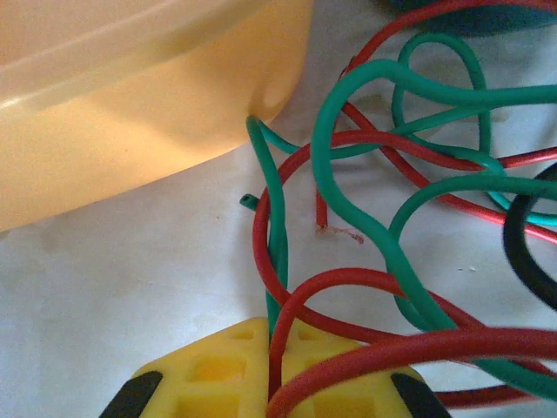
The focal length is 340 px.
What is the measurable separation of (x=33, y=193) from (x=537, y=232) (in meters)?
0.13

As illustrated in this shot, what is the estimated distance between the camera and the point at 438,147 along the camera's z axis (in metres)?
0.10

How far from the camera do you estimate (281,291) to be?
0.259ft

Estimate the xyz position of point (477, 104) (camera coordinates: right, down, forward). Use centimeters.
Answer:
(4.2, -2.2, 7.0)

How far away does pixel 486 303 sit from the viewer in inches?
3.64

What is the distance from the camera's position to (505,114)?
105 mm

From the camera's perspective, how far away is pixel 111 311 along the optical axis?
101 mm

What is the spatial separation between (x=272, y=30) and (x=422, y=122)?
0.06 meters

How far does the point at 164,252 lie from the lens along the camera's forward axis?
10.4 cm

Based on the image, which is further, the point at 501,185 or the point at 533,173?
the point at 533,173

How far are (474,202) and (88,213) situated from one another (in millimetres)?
119

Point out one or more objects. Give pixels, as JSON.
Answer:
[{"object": "green cable", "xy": [277, 236]}, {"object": "red cable", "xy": [291, 300]}]

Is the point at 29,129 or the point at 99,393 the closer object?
the point at 29,129

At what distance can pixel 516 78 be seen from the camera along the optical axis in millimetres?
108

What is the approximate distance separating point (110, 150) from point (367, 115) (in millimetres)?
77

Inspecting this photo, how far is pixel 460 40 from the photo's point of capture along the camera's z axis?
0.10 m

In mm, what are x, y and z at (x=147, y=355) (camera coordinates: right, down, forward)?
(-36, 41, 97)
